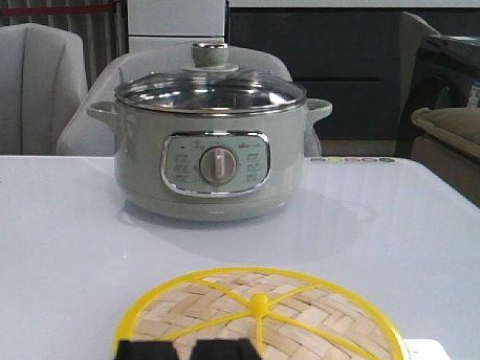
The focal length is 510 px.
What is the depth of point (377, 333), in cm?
38.9
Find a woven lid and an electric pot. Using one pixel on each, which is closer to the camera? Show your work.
Woven lid: pixel (325, 342), depth ≈ 36.3 cm
Electric pot: pixel (209, 136), depth ≈ 54.8 cm
Comparison: 36.3 < 54.8
Closer: woven lid
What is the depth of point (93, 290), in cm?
49.0
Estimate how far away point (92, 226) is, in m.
0.62
